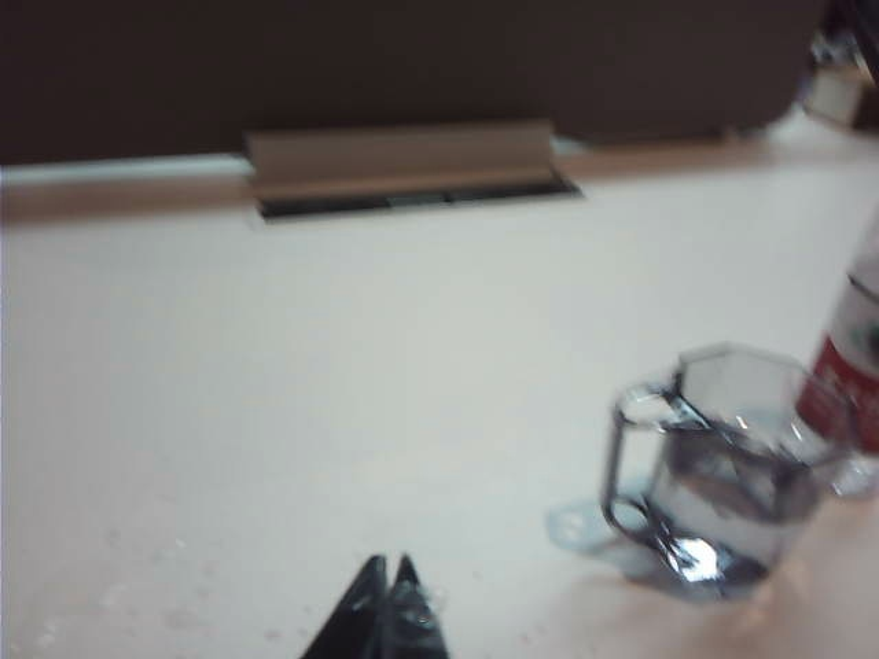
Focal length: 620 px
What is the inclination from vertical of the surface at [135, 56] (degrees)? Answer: 2 degrees.
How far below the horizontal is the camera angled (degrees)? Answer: 35 degrees.
